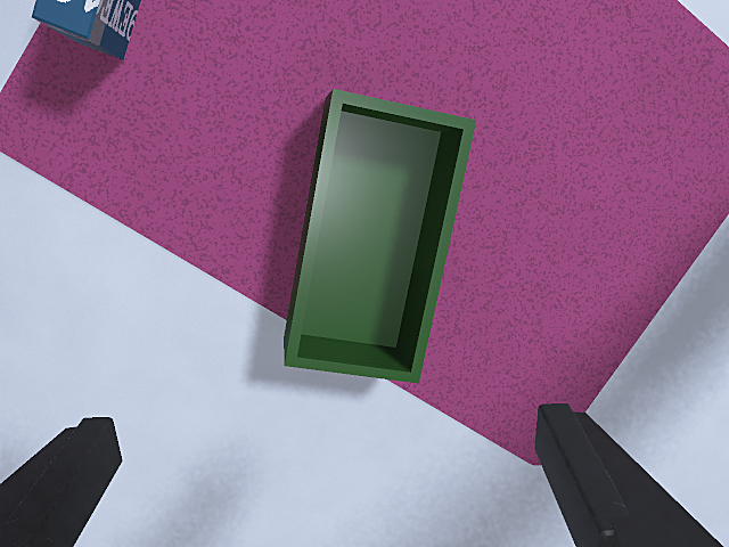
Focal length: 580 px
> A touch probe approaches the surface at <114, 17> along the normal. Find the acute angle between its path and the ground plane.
About 0 degrees
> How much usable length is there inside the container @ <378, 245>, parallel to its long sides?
About 0.100 m
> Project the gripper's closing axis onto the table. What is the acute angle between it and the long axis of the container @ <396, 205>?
About 77 degrees
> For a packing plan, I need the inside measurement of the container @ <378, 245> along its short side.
About 0.048 m
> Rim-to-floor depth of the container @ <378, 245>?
About 0.032 m
